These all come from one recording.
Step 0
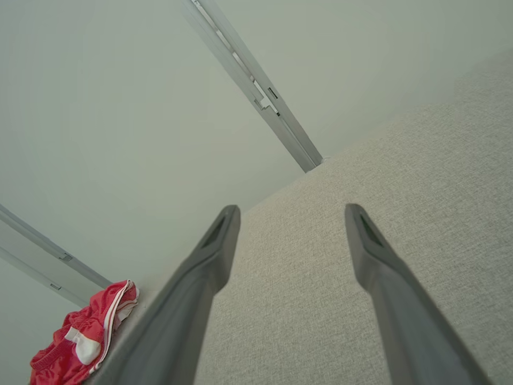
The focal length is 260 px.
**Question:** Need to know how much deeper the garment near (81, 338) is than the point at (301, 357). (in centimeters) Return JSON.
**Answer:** {"value_cm": 23.3}

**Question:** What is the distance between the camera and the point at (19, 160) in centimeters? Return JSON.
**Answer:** {"value_cm": 77.9}

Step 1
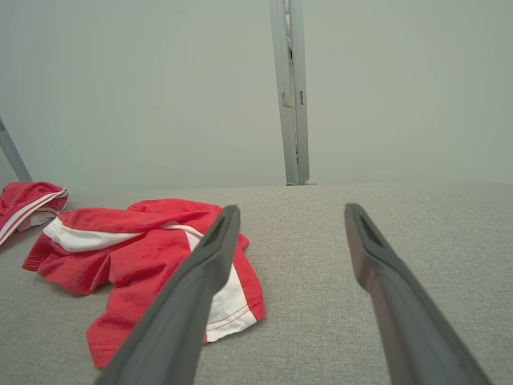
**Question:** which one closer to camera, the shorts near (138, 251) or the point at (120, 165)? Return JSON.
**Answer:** {"value": "shorts near (138, 251)"}

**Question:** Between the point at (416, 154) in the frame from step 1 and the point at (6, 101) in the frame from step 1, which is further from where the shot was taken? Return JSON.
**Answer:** {"value": "point at (6, 101) in the frame from step 1"}

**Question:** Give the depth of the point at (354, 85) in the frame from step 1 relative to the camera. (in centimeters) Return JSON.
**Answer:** {"value_cm": 53.0}

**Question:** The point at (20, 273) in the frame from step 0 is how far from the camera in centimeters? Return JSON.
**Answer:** {"value_cm": 90.4}

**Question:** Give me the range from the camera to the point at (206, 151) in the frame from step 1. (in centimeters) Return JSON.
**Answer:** {"value_cm": 68.8}

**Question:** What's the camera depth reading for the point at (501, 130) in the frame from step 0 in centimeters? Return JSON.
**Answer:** {"value_cm": 24.4}

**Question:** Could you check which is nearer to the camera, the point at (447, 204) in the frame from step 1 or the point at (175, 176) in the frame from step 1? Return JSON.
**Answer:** {"value": "point at (447, 204) in the frame from step 1"}

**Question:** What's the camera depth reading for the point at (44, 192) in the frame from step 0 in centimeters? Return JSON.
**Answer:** {"value_cm": 84.2}

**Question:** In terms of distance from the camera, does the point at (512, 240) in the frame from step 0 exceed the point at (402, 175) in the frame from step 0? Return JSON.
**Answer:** {"value": false}

